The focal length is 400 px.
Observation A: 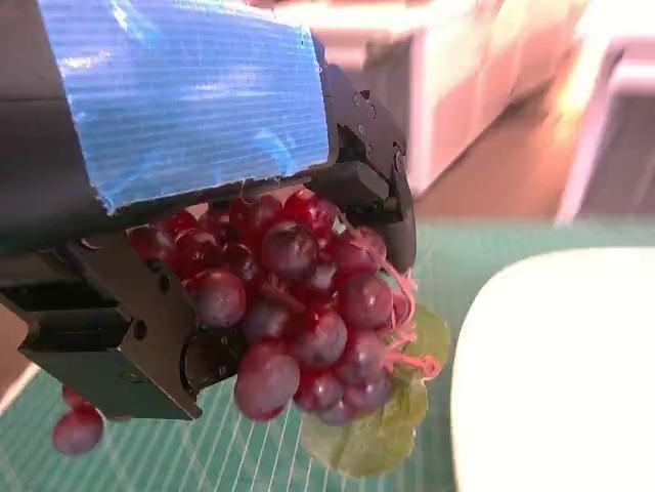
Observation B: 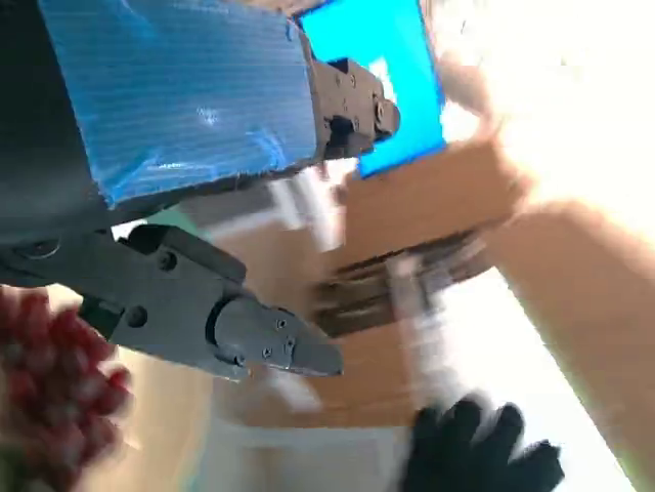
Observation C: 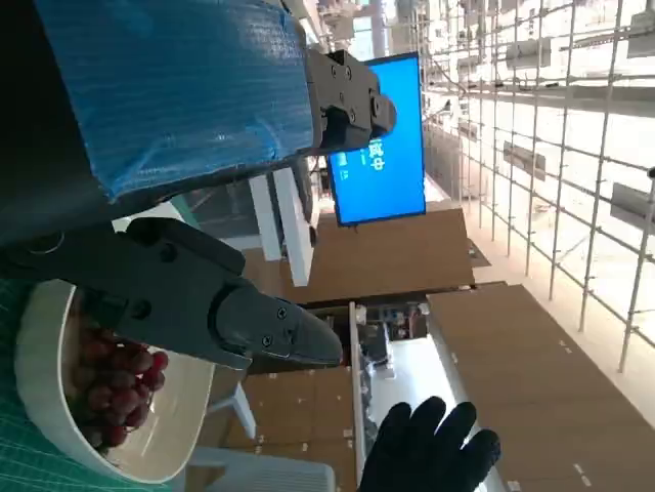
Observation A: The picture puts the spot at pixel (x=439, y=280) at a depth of 32.2 centimetres.
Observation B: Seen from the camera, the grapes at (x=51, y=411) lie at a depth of 25.2 centimetres.
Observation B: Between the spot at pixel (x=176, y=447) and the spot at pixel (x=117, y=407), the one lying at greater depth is the spot at pixel (x=176, y=447).
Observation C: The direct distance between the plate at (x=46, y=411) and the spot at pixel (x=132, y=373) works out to 7.1 centimetres.
